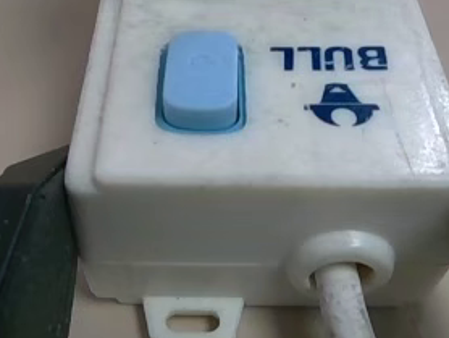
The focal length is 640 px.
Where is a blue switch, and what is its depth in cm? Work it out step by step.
Position in the image: (201, 83)
Endpoints: (159, 81), (243, 81)
Span in the image = 243 − 159 = 84 px
True span ≈ 1.2 cm
Distance from the camera = focal length × true span / span in the image = 640 × 1.2 / 84 = 9.1 cm
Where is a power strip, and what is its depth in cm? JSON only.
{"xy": [265, 141], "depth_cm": 8.9}
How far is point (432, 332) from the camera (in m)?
0.102
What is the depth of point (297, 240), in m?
0.092
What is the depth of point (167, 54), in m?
0.097
